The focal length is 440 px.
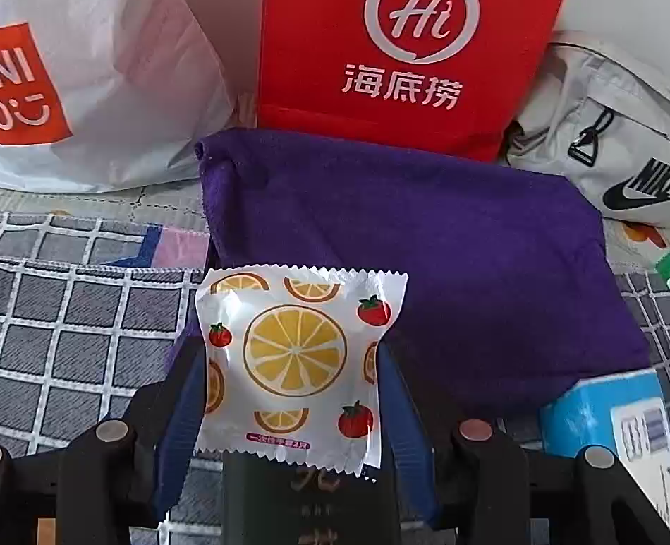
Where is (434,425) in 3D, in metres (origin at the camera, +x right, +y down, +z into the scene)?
(0.020, 0.030, 0.079)

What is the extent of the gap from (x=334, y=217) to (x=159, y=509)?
0.947 ft

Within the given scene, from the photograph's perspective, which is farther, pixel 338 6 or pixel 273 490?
pixel 338 6

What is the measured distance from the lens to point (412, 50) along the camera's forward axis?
29.0cm

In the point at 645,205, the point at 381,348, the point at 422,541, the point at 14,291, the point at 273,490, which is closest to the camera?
the point at 381,348

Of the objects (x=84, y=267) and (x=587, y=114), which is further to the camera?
(x=587, y=114)

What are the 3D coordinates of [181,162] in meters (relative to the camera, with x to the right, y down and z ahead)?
(-0.115, -0.083, 0.305)

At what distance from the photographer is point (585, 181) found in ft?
1.261

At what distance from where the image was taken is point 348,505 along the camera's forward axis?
171 millimetres

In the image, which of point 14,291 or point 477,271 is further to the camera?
point 477,271

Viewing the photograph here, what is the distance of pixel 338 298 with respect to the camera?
0.122 metres

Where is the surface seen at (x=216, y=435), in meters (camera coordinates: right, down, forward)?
(-0.032, 0.046, 0.112)

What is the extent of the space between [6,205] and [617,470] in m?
0.397

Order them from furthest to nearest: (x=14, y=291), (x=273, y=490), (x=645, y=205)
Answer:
(x=645, y=205), (x=14, y=291), (x=273, y=490)

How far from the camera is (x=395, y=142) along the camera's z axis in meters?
0.362

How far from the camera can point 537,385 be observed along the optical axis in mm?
253

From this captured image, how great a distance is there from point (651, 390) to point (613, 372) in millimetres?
40

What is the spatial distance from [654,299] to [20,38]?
22.90 inches

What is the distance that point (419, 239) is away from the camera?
13.60 inches

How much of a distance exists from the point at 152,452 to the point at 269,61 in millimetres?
301

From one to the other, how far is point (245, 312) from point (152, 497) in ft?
0.207

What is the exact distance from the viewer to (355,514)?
0.554ft

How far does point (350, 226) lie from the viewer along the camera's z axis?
336mm
